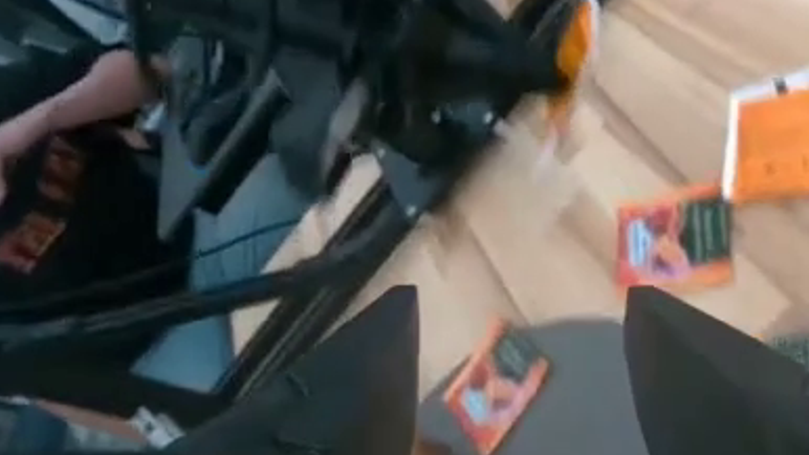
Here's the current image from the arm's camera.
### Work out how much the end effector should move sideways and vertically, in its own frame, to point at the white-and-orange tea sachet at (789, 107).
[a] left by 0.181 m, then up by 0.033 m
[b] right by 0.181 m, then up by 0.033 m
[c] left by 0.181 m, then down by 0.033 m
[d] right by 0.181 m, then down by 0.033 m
[d] right by 0.181 m, then down by 0.033 m

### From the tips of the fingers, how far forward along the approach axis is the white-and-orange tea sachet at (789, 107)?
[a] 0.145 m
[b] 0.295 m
[b] 0.295 m

